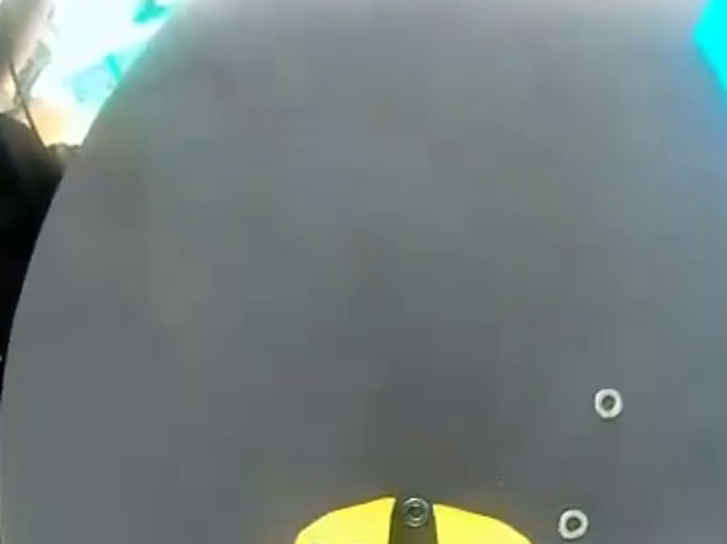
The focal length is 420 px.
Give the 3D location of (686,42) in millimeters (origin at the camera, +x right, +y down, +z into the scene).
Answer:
(190, -151, 175)

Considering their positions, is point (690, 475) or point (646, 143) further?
point (646, 143)

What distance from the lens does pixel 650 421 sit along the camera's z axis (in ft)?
0.353

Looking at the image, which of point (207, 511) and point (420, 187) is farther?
point (420, 187)

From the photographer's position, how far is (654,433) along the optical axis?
10.6cm

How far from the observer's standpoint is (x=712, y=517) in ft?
0.289

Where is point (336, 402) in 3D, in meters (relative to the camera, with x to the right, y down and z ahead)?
(-0.009, 0.041, 0.128)

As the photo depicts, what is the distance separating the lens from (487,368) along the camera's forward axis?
125mm

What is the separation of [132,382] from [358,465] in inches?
3.71

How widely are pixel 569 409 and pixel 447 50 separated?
17.0cm

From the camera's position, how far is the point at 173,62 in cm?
22.2

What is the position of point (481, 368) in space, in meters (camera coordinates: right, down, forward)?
(0.037, 0.030, 0.125)

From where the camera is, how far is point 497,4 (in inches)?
7.80

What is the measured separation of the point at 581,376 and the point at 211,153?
0.175m

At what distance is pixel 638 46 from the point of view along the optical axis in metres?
0.175

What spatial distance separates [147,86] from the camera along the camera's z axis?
0.710 ft

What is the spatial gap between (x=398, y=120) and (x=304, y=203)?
5.3 cm

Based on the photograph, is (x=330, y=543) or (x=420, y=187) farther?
(x=420, y=187)

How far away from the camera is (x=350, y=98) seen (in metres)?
0.179

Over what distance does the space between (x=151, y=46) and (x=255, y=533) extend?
0.967 feet

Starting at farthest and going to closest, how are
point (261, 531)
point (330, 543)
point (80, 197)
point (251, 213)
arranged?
point (80, 197) → point (251, 213) → point (261, 531) → point (330, 543)

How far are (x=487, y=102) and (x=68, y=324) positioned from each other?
0.698ft

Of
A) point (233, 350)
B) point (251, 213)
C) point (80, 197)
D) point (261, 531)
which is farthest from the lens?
point (80, 197)
